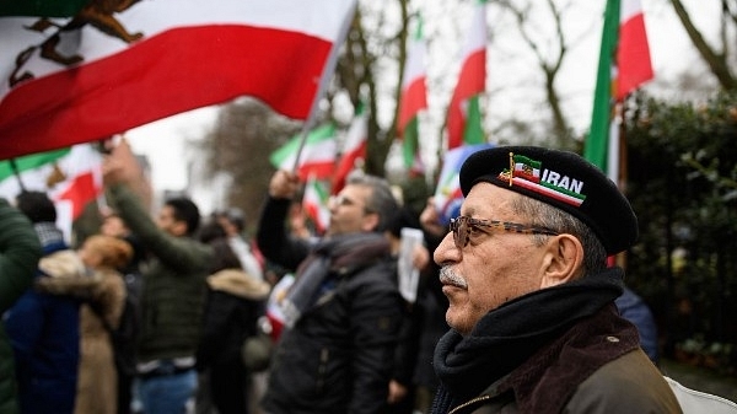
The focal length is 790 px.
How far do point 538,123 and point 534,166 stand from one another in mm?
17467

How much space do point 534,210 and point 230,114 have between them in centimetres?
3308

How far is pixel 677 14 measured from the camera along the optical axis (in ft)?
19.5

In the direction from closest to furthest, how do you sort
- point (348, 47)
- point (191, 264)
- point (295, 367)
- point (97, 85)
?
point (97, 85), point (295, 367), point (191, 264), point (348, 47)

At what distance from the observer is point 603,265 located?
1942 mm

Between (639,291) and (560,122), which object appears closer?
(639,291)

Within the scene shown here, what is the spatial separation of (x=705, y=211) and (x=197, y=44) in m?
3.04

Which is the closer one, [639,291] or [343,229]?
[343,229]

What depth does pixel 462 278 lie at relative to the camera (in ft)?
6.60

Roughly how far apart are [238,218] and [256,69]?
4377 millimetres

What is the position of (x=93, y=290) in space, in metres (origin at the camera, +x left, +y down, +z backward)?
(1.67, 0.51, -4.77)

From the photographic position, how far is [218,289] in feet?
20.7

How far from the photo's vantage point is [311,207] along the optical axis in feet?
30.8

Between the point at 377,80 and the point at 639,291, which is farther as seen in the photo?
the point at 377,80

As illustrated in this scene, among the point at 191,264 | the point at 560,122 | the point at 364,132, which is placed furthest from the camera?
the point at 560,122

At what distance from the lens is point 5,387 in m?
3.32

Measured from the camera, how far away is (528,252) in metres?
1.91

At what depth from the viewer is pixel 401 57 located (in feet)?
47.7

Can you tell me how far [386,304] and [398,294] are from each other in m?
0.16

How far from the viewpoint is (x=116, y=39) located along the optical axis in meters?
3.17

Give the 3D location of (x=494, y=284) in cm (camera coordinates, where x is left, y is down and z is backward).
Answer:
(-31, 19, -194)

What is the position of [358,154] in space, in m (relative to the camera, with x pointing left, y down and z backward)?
(0.10, -0.53, -7.85)

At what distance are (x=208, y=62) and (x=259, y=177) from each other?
3146 centimetres
